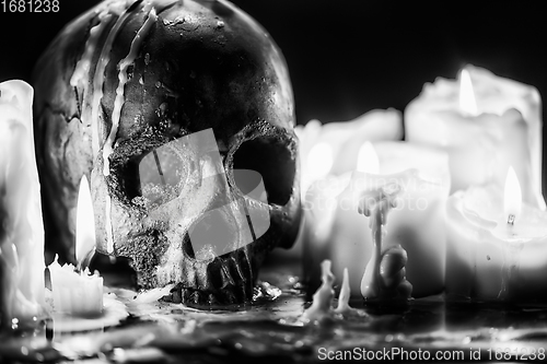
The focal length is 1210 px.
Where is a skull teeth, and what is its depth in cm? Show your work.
Position in the image: (219, 283)
Endpoints: (165, 301), (251, 271)
Apparent span = √((251 − 165)² + (301 − 271)²) = 91 px
Actual span ≈ 4.7 cm
Depth = focal length × actual span / apparent span = 1210 × 4.7 / 91 = 62.5 cm
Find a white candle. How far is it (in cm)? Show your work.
Position in the image: (404, 220)
Endpoints: (304, 253), (449, 189)
Apparent span = √((449 − 304)² + (253 − 189)²) = 158 px
Actual span ≈ 8.6 cm
Depth = focal length × actual span / apparent span = 1210 × 8.6 / 158 = 65.9 cm
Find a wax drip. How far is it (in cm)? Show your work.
Position in the image: (376, 223)
Endpoints: (374, 297), (381, 187)
Apparent span = √((381 − 374)² + (297 − 187)²) = 110 px
Actual span ≈ 5.8 cm
Depth = focal length × actual span / apparent span = 1210 × 5.8 / 110 = 63.8 cm
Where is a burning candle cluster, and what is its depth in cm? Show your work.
Position in the image: (80, 277)
Endpoints: (74, 314), (86, 178)
Apparent span = √((86 − 74)² + (314 − 178)²) = 137 px
Actual span ≈ 6.8 cm
Depth = focal length × actual span / apparent span = 1210 × 6.8 / 137 = 60.1 cm
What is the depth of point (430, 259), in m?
0.66
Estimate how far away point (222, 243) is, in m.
0.62
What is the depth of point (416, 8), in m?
0.88
